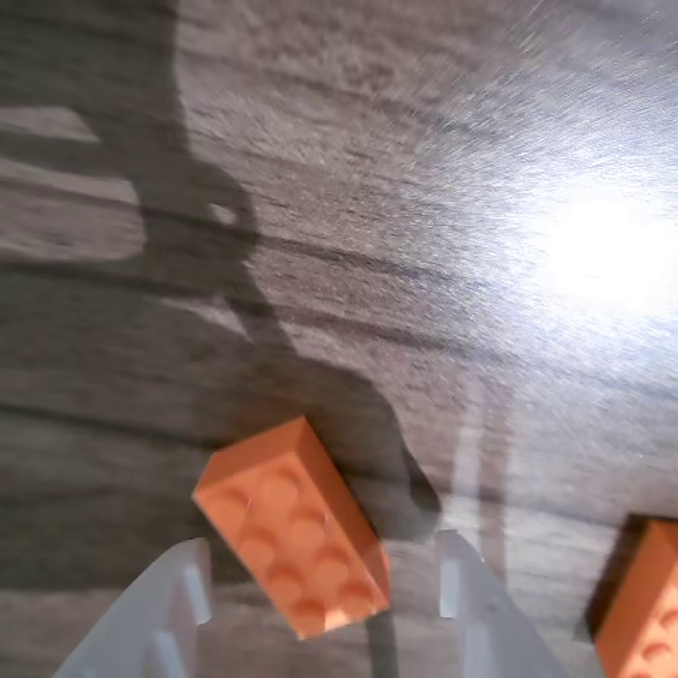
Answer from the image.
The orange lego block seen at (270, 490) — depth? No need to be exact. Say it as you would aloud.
Three inches.
